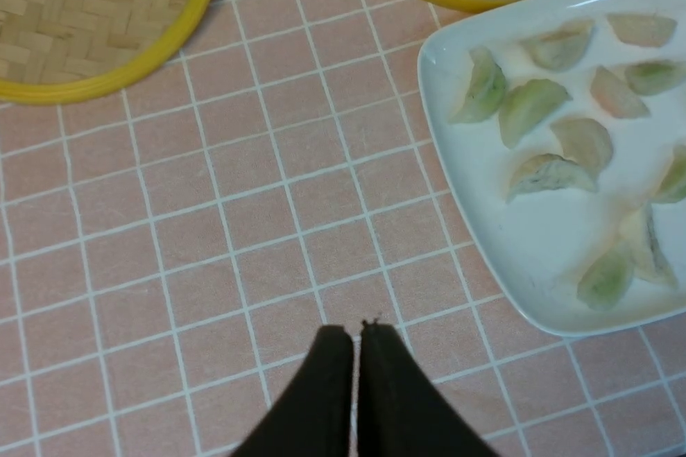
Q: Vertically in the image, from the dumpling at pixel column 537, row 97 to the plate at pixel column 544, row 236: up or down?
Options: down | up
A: down
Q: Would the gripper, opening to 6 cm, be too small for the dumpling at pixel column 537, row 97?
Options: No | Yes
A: No
